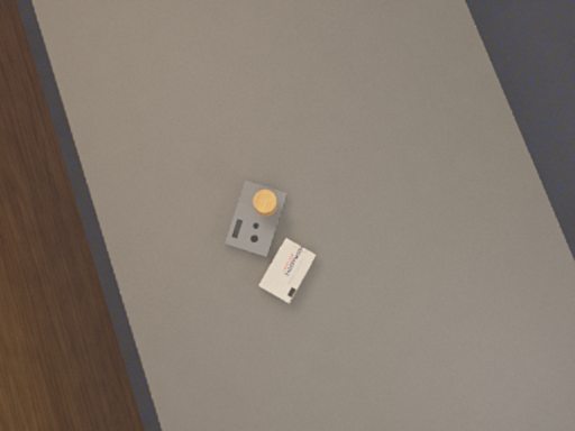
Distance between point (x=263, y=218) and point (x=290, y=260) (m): 0.089
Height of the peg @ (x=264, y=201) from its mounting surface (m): 0.048
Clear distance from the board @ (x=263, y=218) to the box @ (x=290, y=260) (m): 0.012
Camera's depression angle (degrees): 82
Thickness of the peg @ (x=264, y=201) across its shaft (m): 0.039
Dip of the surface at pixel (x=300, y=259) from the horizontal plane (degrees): 0
